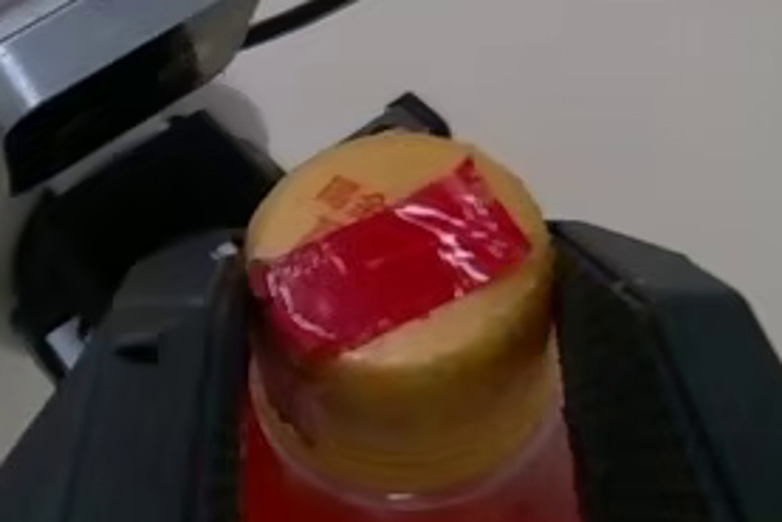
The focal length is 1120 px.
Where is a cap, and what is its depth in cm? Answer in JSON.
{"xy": [402, 249], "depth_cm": 9.9}
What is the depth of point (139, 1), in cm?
15.2
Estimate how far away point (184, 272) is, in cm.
9.0
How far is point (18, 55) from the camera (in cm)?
14.8
